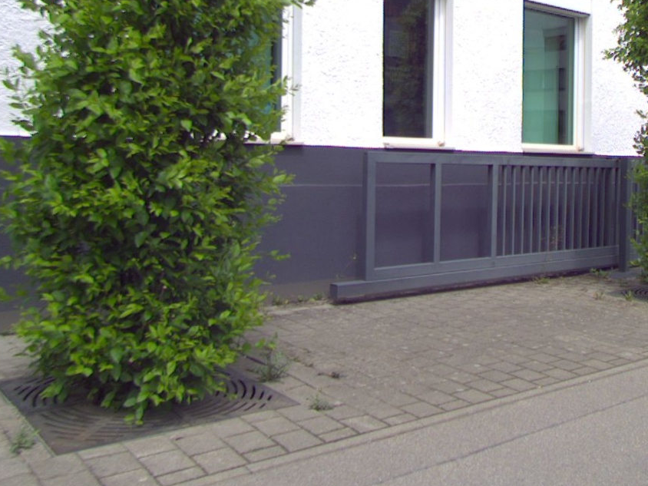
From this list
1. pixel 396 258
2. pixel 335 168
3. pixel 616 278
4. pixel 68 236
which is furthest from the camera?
pixel 616 278

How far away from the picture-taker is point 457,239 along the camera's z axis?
813 centimetres

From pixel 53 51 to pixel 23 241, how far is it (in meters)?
1.10

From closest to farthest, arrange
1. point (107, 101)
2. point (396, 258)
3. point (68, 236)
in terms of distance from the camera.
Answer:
point (107, 101) < point (68, 236) < point (396, 258)

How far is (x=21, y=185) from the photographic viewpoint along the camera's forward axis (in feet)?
13.6

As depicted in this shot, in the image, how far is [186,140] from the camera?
4552 millimetres

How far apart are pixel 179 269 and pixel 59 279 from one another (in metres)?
0.57

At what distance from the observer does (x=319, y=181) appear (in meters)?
7.10

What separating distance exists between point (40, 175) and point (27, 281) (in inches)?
32.1

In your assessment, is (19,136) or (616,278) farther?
(616,278)

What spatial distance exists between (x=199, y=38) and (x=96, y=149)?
0.74m

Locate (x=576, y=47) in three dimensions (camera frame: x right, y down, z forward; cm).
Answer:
(323, -240, 931)

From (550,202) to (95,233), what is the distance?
5.77 meters

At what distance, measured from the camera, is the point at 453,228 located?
813cm

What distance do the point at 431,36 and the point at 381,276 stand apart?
280cm

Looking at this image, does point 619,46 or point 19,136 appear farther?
point 619,46

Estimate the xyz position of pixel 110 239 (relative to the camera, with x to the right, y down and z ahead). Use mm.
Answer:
(-1083, -27, 4101)

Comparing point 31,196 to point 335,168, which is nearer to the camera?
point 31,196

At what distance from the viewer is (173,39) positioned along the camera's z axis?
4.00 metres

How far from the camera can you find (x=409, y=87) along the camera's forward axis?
34.7 feet

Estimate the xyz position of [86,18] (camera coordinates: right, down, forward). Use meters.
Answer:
(-1.16, -1.07, 3.85)

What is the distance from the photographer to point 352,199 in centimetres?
730

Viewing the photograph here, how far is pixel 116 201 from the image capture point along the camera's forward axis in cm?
379
